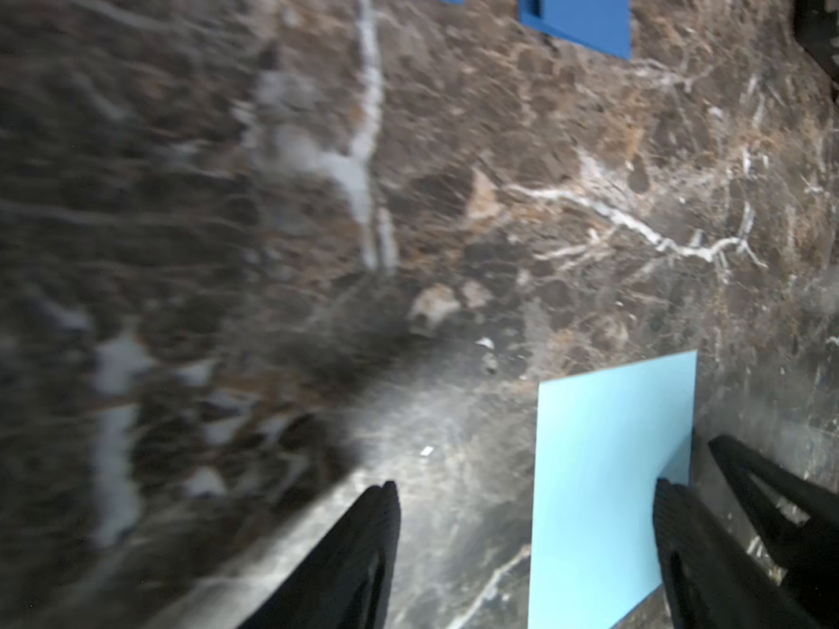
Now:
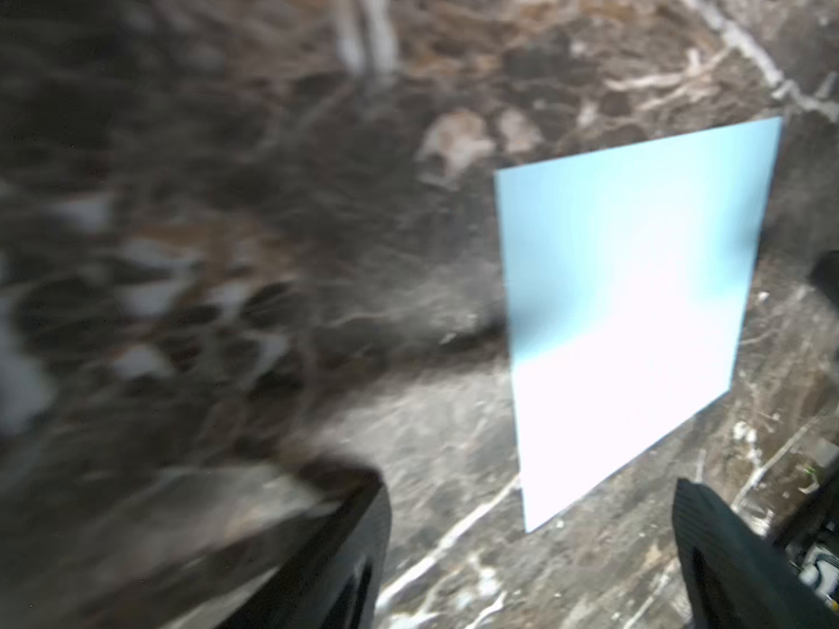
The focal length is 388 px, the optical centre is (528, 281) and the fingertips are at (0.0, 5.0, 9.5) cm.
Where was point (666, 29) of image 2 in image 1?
[571, 220]
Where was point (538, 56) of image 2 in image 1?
[487, 247]
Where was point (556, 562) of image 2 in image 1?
out of view
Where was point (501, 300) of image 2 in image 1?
[468, 417]
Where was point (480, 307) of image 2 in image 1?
[452, 423]
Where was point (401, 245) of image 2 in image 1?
[395, 379]
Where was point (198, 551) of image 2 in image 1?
out of view
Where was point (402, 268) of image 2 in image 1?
[394, 397]
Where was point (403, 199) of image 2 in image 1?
[397, 346]
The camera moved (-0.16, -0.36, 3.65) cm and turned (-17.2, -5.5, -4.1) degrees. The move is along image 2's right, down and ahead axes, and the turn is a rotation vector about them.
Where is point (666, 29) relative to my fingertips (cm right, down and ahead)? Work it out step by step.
Same point in image 1: (571, 220)
Lens distortion: small, but non-square pixels can throw off triangulation
Depth ~ 9.9 cm
Right of the camera ~ 3.5 cm
Down from the camera ~ -6.0 cm
Offset = (right, down, depth) - fingertips = (3.5, -6.0, 9.9) - (0.0, 5.0, 9.5) = (3.5, -11.0, 0.4) cm
Between the fingers? no
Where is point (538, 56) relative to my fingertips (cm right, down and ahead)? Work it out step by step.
Same point in image 1: (487, 247)
Lens distortion: small, but non-square pixels can throw off triangulation
Depth ~ 8.2 cm
Right of the camera ~ 0.2 cm
Down from the camera ~ -4.5 cm
Offset = (right, down, depth) - fingertips = (0.2, -4.5, 8.2) - (0.0, 5.0, 9.5) = (0.2, -9.5, -1.3) cm
Between the fingers? no
